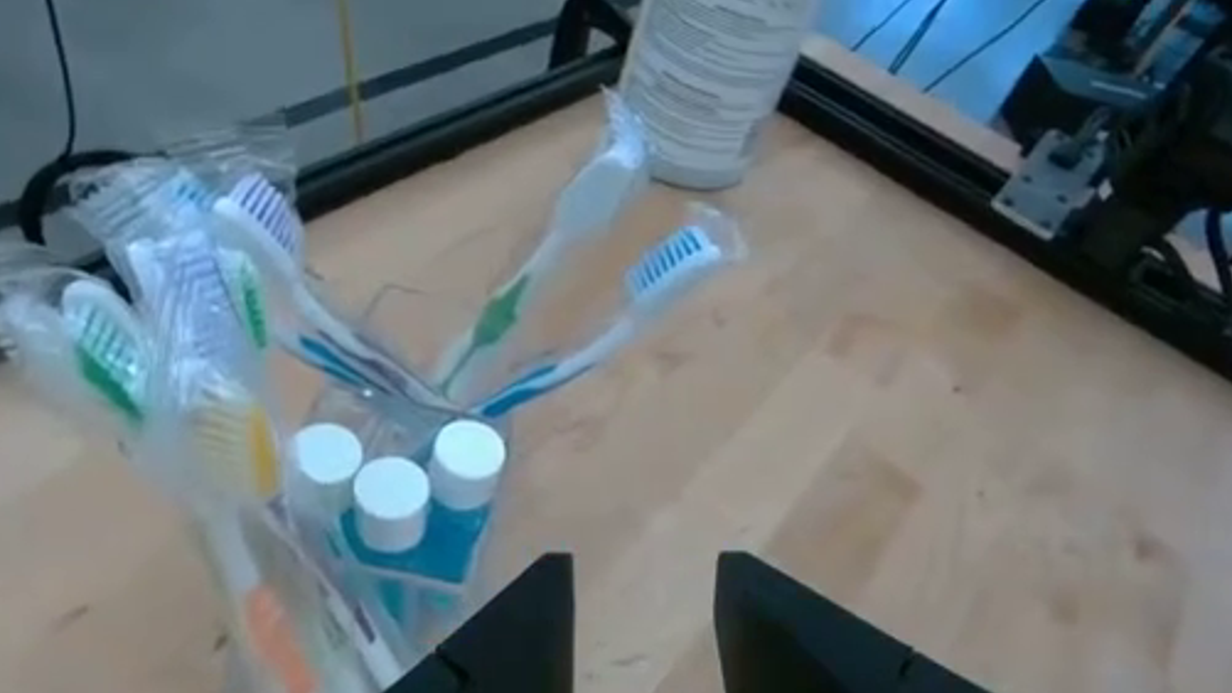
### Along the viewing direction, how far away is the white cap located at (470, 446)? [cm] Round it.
25 cm.

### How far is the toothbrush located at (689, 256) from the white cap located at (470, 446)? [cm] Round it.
~9 cm

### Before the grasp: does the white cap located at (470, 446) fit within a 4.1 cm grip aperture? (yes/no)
Yes

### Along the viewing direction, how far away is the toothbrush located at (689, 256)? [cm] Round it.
Its depth is about 22 cm.

